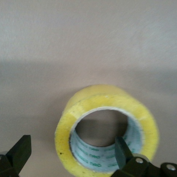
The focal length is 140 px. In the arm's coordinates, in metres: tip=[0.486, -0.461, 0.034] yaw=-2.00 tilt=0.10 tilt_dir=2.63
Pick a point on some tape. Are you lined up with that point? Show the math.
Tape: pixel (110, 96)
Where the gripper would land: (73, 144)
Error right in the picture ≈ 0.039 m
Error up in the picture ≈ 0.060 m
Picture right, in the arm's axes = (cos(yaw), sin(yaw)) = (cos(-2.00), sin(-2.00)) = (-0.416, -0.909)
Picture up, in the arm's axes = (-sin(yaw), cos(yaw)) = (0.909, -0.416)
Move = error right × picture right + error up × picture up = 0.039 × (-0.416, -0.909) + 0.060 × (0.909, -0.416) = (0.038, -0.060) m
Target = tip + move = (0.486, -0.461) + (0.038, -0.060) = (0.524, -0.521) m
Length of the move = √(0.038² + (-0.060)²) = 0.071 m
Lined up (within 0.02 m)? 0.071 ≥ 0.02, so no
